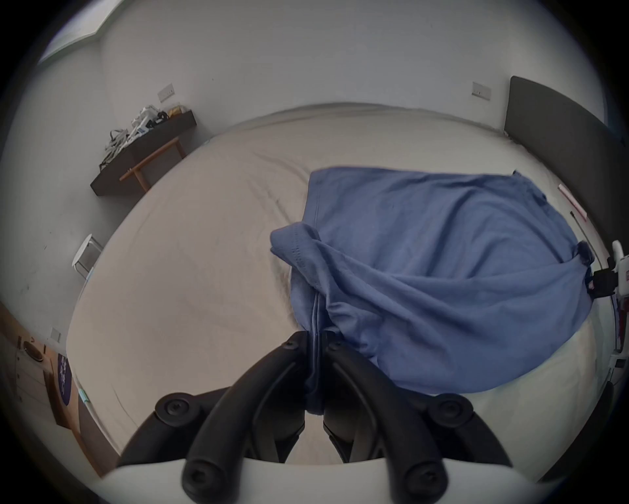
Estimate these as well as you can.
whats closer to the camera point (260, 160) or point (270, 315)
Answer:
Point (270, 315).
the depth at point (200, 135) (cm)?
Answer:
106.7 cm.
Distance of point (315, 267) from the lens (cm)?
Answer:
13.8 cm.
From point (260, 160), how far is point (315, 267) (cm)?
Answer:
41.7 cm.
